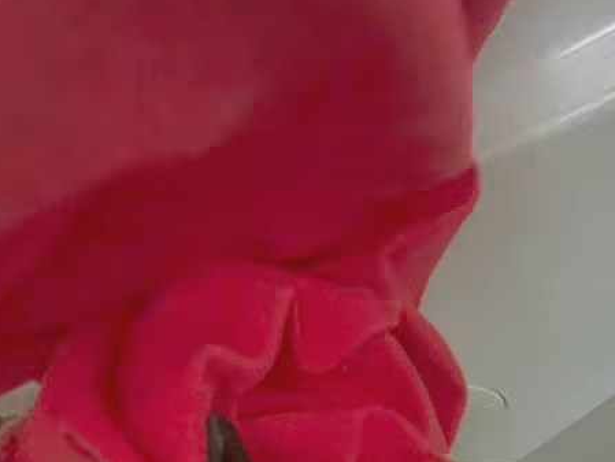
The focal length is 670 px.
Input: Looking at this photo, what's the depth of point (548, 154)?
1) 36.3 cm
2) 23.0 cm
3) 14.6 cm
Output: 2) 23.0 cm
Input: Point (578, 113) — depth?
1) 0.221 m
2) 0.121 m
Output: 1) 0.221 m
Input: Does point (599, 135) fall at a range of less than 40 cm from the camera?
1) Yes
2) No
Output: 1) Yes
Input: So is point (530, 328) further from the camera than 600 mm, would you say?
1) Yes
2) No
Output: 2) No
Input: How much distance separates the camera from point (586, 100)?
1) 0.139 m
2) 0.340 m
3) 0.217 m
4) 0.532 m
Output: 3) 0.217 m
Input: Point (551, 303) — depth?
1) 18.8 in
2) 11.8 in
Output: 2) 11.8 in
